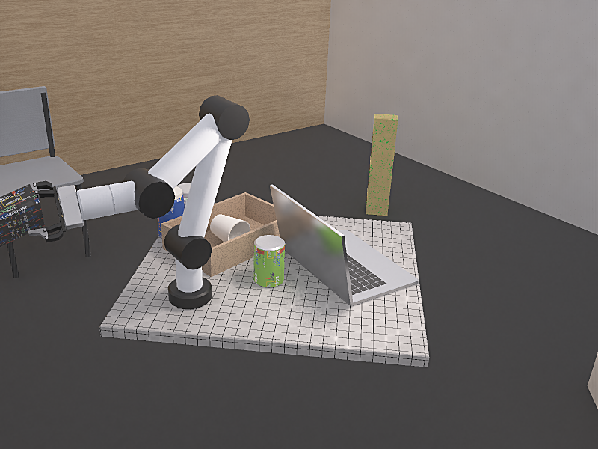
Query: Compared with the cup near x=225, y=225, is the laptop near x=331, y=254 closer to the camera? (Y/N)
Result: Y
Query: Does the camera see the can near x=269, y=261 at a greater distance than the spot at x=105, y=365? (Y/N)
Result: N
Query: How far is the laptop near x=331, y=254 located from the cup near x=225, y=225? No need to be exact.
Result: 1 foot
